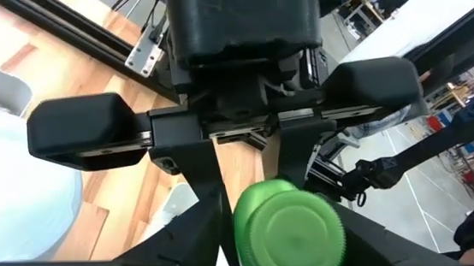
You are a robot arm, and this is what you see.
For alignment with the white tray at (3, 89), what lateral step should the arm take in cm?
30.0 to the left

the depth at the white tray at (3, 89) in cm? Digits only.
33.3

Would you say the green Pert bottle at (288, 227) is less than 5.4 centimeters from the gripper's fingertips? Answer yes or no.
yes

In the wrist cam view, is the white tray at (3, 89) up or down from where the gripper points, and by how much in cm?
1.9 up

